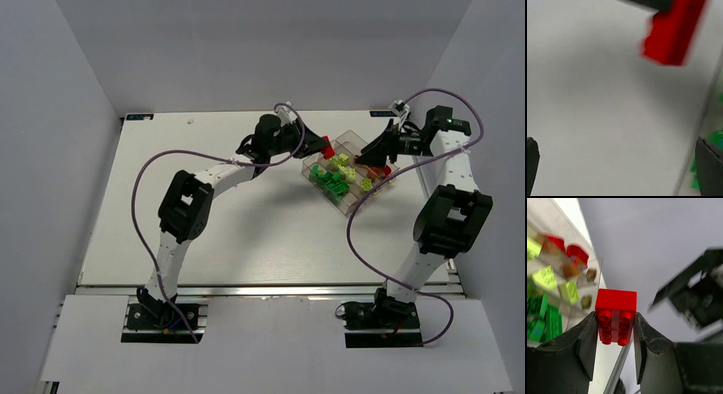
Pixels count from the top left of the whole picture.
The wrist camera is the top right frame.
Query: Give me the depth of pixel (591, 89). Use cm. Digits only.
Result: 49.2
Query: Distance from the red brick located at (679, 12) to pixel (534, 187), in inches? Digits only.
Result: 15.7
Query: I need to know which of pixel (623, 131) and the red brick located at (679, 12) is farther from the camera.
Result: pixel (623, 131)
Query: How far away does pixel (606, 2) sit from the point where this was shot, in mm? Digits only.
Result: 550
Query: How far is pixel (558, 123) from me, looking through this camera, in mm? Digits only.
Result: 504
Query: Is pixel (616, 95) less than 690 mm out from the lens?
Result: yes
